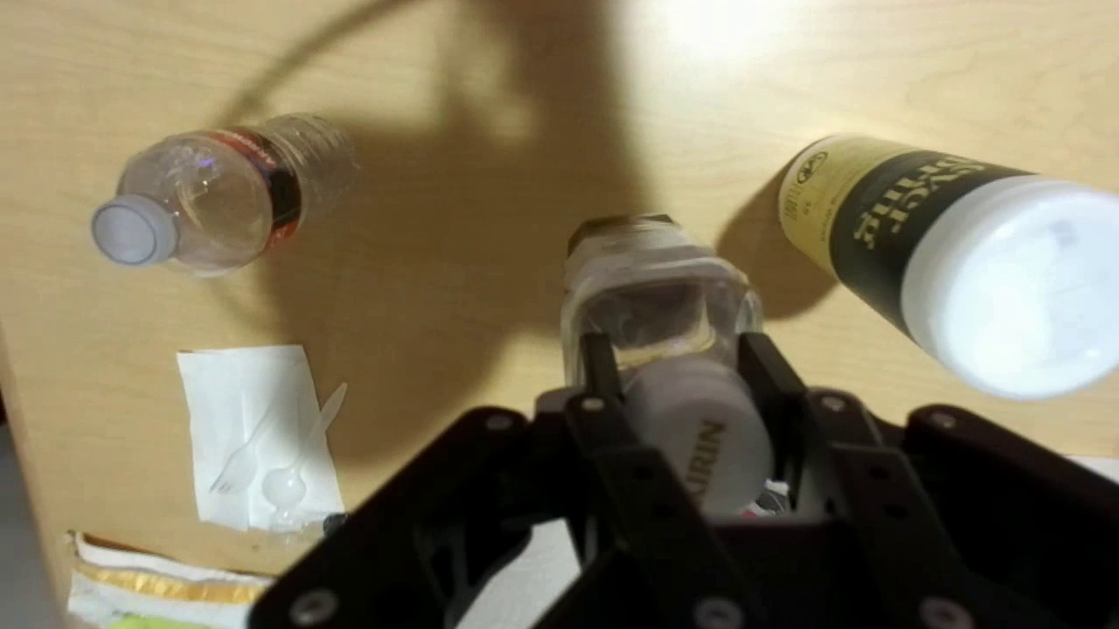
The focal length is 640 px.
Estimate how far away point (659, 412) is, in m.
0.14
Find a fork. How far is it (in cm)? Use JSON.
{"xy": [239, 473], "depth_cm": 51.9}
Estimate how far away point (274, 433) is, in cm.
50.7
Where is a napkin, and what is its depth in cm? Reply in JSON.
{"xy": [234, 378], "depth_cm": 49.1}
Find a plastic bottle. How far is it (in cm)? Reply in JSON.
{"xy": [223, 189], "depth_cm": 28.0}
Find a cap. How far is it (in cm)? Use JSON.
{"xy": [134, 221], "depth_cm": 24.5}
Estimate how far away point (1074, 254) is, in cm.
23.1
